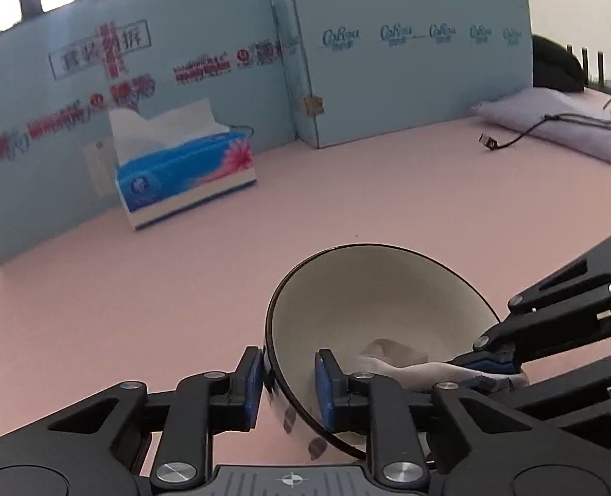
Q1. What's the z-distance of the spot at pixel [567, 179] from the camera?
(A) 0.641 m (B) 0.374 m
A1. (B)

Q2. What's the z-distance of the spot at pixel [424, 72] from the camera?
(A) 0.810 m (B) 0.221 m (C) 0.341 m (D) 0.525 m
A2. (D)

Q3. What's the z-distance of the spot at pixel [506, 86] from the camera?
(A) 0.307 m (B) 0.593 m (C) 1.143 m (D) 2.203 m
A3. (B)

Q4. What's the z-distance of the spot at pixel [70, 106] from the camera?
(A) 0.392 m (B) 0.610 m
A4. (A)

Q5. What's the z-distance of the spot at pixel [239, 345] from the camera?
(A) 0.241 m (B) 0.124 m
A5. (A)

